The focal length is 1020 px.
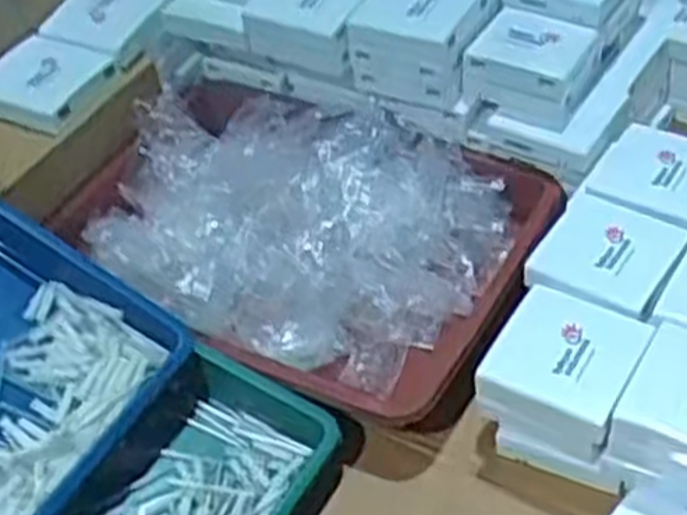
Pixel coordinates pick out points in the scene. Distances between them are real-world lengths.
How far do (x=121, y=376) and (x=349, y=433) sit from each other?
15.3 cm

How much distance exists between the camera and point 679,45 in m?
0.800

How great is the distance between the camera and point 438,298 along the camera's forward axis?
2.427 ft

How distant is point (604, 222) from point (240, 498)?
0.300m

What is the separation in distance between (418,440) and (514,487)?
0.235ft

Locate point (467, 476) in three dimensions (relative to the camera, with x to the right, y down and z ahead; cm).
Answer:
(8.0, 14.2, 65.3)

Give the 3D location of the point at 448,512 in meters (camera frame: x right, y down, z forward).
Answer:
(0.067, 0.164, 0.645)

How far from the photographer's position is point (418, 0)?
2.535ft

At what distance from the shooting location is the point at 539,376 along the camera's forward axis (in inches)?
23.65

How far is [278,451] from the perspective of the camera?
0.668m

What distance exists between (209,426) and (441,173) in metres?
0.262

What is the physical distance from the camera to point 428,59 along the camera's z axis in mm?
758

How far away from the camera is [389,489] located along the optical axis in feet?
2.190

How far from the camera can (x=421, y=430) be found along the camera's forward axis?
2.215ft

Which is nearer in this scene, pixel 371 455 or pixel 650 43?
pixel 371 455

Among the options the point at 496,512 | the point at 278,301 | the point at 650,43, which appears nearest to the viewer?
the point at 496,512

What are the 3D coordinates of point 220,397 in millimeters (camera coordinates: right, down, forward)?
(-81, 93, 681)

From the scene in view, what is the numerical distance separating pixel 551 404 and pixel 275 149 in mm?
312

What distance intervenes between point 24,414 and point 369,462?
22.2 cm

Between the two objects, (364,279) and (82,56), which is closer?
(364,279)

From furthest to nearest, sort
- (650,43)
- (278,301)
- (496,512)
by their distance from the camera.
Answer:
(650,43), (278,301), (496,512)

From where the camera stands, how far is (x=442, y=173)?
783mm

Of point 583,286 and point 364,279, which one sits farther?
point 364,279
